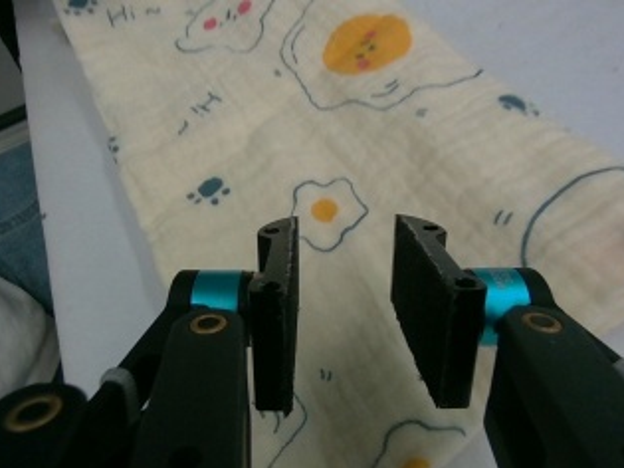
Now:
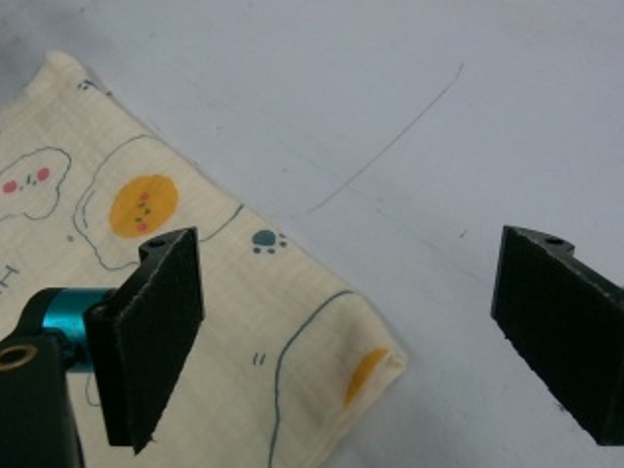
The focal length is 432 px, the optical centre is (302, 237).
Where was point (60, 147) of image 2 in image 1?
out of view
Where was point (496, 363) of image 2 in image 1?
out of view
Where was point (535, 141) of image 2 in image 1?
out of view
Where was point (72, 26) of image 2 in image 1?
out of view
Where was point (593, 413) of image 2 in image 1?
on the gripper
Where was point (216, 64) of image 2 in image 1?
out of view
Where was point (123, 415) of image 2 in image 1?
on the gripper
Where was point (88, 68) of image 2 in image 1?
out of view
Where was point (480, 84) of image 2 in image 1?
out of view
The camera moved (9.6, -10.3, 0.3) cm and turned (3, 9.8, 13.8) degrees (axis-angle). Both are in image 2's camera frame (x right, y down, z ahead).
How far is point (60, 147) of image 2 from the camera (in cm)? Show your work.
In image 1: out of view, so can't triangulate
Depth by eye ≈ 25.2 cm
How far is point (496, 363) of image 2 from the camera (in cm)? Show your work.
In image 1: out of view, so can't triangulate
Depth by eye ≈ 14.9 cm
